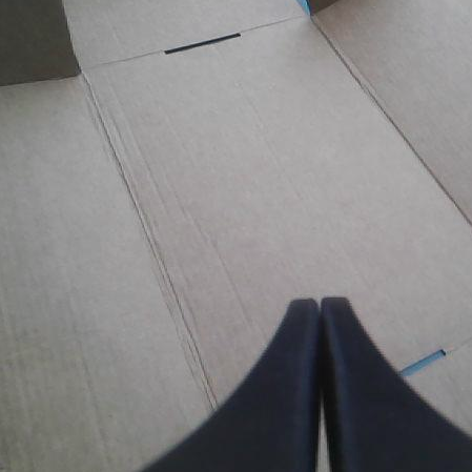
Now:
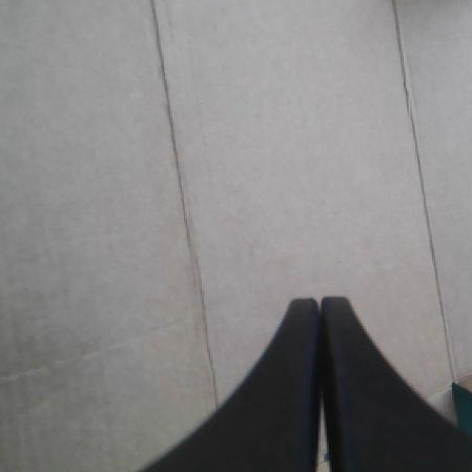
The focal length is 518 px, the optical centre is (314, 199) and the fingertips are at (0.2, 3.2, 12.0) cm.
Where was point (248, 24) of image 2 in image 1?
[179, 102]
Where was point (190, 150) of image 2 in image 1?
[145, 193]
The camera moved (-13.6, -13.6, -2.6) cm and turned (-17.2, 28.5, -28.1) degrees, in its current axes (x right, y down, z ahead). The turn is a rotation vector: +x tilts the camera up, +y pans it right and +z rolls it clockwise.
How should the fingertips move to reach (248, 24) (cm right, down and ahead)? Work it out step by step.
Same point in image 1: (179, 102)
Lens distortion: small
Corrected for the turn = (179, 102) rotated by (17.2, -28.5, 28.1) degrees = (-58, -295)
Disparity in y = -295 - 24 = -319 px
Pixels from centre = -295 - 199 = -494 px
Depth = (focal length · move down - pixels from centre · move ahead) / disparity = (518 · (-13.6) - (-494) · (-2.6)) / (-319) = (-7044.8 - 1284.4) / (-319) = -8329.2 / (-319) = 26.1 cm
Right of the camera = (x - centre x) · depth / focal length = (248 - 314) · 26.1 / 518 = -3.3 cm
Down from the camera = (y - centre y) · depth / focal length = (24 - 199) · 26.1 / 518 = -8.8 cm
Offset = (right, down, depth) - fingertips = (-3.3, -8.8, 26.1) - (0.2, 3.2, 12.0) = (-3.5, -12.0, 14.1) cm
Between the fingers? no
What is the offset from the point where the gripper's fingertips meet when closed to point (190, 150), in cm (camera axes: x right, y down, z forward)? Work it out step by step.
Same point in image 1: (145, 193)
Lens distortion: small
Corrected for the turn = (145, 193) rotated by (17.2, -28.5, 28.1) degrees = (-171, -205)
Disparity in x = -171 - 190 = -361 px
Pixels from centre = -171 - 314 = -485 px
Depth = (focal length · move right - pixels from centre · move ahead) / disparity = (518 · (-13.6) - (-485) · (-2.6)) / (-361) = (-7044.8 - 1261) / (-361) = -8305.8 / (-361) = 23.0 cm
Right of the camera = (x - centre x) · depth / focal length = (190 - 314) · 23.0 / 518 = -5.5 cm
Down from the camera = (y - centre y) · depth / focal length = (150 - 199) · 23.0 / 518 = -2.2 cm
Offset = (right, down, depth) - fingertips = (-5.5, -2.2, 23.0) - (0.2, 3.2, 12.0) = (-5.7, -5.4, 11.0) cm
Between the fingers? no
